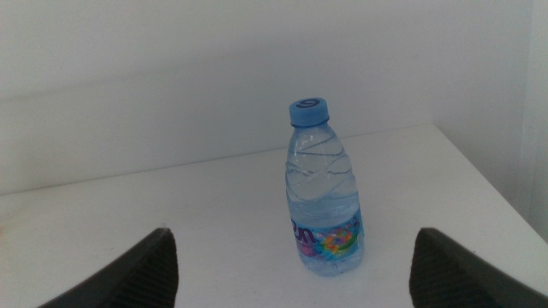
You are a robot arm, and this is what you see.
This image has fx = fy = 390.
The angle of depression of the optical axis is 24 degrees.
